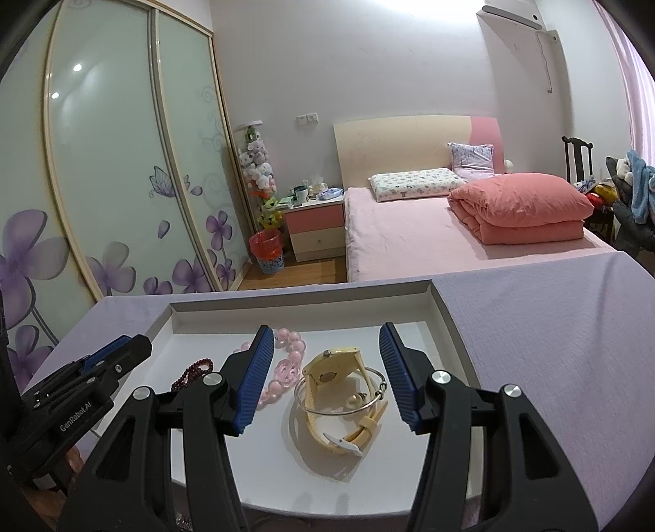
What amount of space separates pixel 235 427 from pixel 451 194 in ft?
4.905

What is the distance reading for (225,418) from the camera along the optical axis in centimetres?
6.0

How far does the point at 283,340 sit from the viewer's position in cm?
23.6

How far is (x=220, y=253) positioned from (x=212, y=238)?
139 millimetres

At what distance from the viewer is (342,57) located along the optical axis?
1.530 meters

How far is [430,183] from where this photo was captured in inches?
60.27

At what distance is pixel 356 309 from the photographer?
0.259 meters

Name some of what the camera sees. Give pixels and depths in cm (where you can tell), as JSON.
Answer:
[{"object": "purple tabletop", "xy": [553, 348]}, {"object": "yellow watch", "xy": [340, 393], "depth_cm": 18.5}]

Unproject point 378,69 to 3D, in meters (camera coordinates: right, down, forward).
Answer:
(0.410, -1.583, 1.556)

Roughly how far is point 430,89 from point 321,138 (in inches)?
40.73

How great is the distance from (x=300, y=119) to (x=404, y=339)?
6.742 ft

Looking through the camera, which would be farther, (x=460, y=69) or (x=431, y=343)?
(x=460, y=69)

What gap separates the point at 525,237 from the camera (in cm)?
84.5

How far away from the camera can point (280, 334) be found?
24.4cm

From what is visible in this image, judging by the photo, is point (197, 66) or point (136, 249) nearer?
point (136, 249)

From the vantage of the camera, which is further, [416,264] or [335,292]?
[416,264]

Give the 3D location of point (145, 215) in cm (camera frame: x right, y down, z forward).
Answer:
(-90.7, -24.9, 100.5)

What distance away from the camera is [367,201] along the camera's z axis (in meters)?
1.660
